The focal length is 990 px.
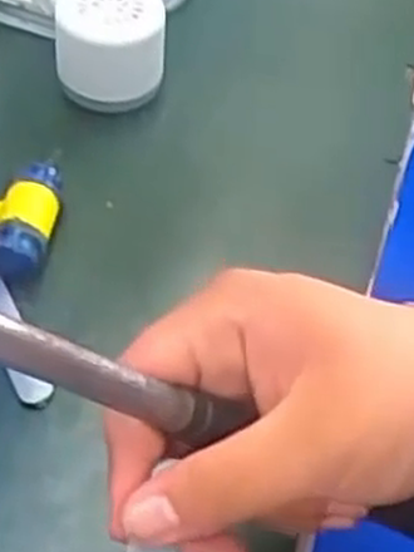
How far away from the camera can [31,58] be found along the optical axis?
59.0 centimetres

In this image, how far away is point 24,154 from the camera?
1.743 feet

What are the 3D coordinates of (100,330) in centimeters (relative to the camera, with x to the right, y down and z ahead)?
(-4.9, 2.6, 46.5)

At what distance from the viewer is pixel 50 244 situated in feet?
1.560

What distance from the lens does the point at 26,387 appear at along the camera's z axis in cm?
42.6

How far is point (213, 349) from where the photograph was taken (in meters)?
0.301

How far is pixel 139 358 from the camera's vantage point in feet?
1.008

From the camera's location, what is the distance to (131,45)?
516mm

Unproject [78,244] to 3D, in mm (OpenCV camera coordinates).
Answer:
(-63, -15, 486)

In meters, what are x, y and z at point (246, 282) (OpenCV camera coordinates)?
(0.013, 0.002, 0.313)

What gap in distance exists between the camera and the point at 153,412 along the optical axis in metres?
0.291

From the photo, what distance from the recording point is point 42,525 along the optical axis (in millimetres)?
389
